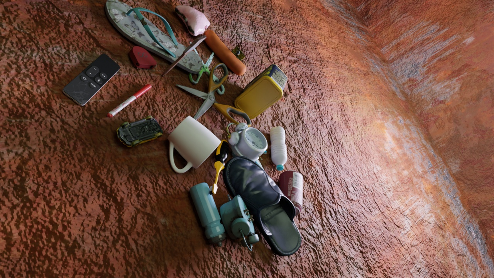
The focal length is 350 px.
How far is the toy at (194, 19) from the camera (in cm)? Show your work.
Edges: (180, 5), (200, 34)
Actual size across the line of sight ≈ 10.1 cm
Apparent size = √((200 - 180)² + (34 - 5)²) = 35 px
Depth = focal length · actual size / apparent size = 350 · 10.1 / 35 = 101.0 cm
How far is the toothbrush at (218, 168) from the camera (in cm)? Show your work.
Edges: (224, 139), (214, 194)
Actual size across the line of sight ≈ 12.4 cm
Apparent size = √((224 - 214)² + (194 - 139)²) = 56 px
Depth = focal length · actual size / apparent size = 350 · 12.4 / 56 = 77.5 cm
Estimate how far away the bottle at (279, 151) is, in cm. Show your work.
Edges: (276, 126), (280, 170)
Actual size across the line of sight ≈ 12.5 cm
Apparent size = √((280 - 276)² + (170 - 126)²) = 44 px
Depth = focal length · actual size / apparent size = 350 · 12.5 / 44 = 99.4 cm
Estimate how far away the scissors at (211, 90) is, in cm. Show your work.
Edges: (218, 63), (249, 125)
Actual size across the line of sight ≈ 17.9 cm
Apparent size = √((249 - 218)² + (125 - 63)²) = 69 px
Depth = focal length · actual size / apparent size = 350 · 17.9 / 69 = 90.8 cm
